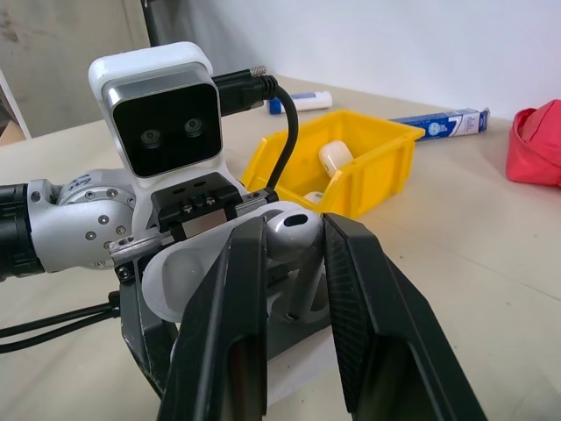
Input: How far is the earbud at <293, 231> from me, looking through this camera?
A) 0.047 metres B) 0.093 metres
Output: B
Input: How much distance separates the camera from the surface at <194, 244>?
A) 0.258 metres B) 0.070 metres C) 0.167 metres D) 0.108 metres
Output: D
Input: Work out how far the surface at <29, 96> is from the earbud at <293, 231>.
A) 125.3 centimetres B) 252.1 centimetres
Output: A
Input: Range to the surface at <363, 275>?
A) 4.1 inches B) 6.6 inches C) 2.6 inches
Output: C
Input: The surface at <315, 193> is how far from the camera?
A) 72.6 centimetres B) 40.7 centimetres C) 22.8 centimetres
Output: B
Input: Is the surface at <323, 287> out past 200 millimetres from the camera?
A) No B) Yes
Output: A
